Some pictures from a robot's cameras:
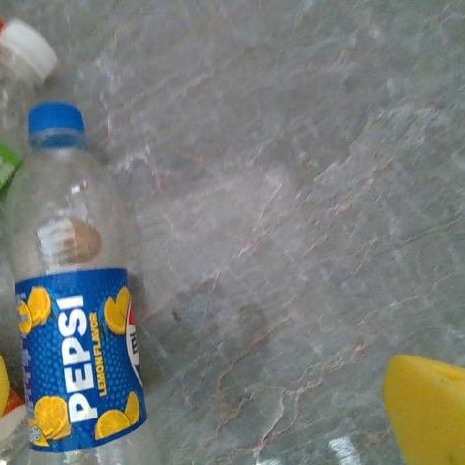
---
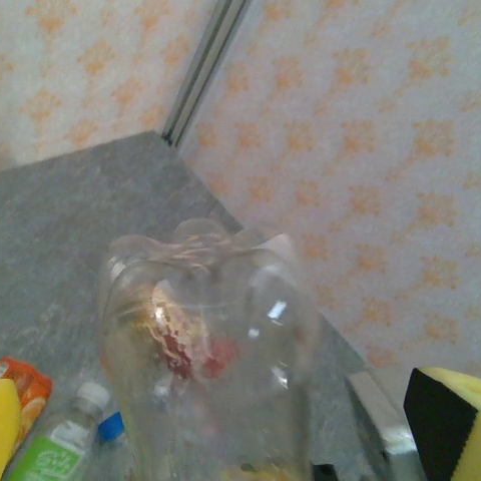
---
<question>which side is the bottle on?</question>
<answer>Left</answer>
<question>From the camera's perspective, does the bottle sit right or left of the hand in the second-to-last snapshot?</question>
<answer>Left</answer>
